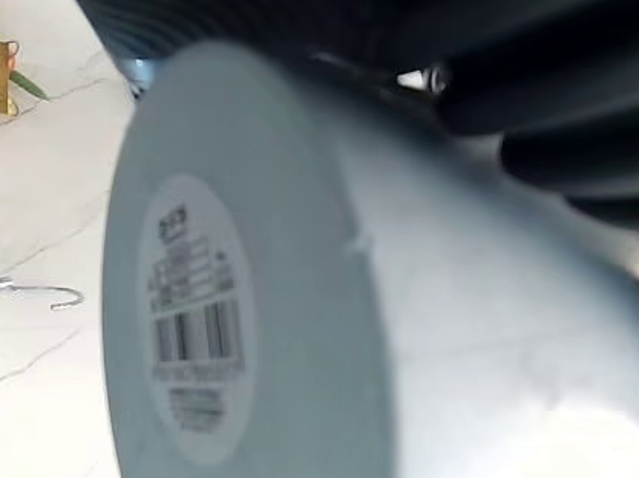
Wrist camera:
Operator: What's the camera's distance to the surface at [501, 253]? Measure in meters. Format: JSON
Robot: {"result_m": 0.06}
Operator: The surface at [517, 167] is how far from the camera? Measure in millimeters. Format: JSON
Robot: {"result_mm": 62}
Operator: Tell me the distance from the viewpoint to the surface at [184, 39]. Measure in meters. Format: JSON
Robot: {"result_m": 0.07}
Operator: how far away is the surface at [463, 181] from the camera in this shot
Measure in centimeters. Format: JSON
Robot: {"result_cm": 6}
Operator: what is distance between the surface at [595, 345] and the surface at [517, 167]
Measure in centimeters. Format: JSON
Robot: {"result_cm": 3}
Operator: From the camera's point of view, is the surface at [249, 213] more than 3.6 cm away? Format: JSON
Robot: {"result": true}
